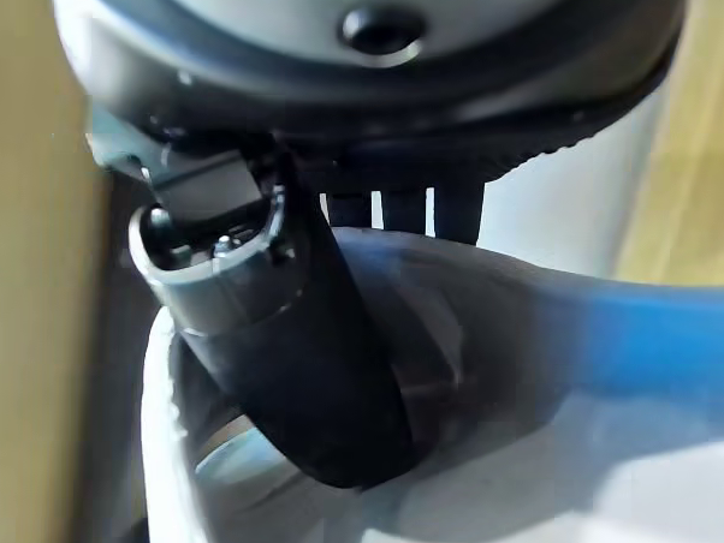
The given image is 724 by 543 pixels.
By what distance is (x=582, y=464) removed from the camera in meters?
0.089

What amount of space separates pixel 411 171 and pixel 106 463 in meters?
0.232

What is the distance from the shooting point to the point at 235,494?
89mm

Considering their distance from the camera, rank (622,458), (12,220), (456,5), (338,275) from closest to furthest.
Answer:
(456,5) < (338,275) < (622,458) < (12,220)

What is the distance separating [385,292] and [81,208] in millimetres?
158

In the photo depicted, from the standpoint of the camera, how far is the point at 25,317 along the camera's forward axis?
15.6 centimetres

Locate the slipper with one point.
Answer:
(555, 459)

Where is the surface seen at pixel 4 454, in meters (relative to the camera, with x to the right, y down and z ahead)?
(-0.160, 0.082, 0.157)

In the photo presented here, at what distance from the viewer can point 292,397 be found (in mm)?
70

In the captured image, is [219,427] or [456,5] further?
[219,427]

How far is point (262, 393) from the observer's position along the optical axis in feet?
0.223

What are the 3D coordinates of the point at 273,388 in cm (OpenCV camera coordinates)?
(-1.7, 2.2, 6.7)

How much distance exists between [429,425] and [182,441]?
0.065 meters

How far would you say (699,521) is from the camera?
7.5 cm

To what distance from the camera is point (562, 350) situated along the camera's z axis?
3.85 inches

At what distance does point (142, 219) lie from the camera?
5.8cm

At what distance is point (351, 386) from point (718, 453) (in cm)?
8.5

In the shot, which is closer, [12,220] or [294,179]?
[294,179]
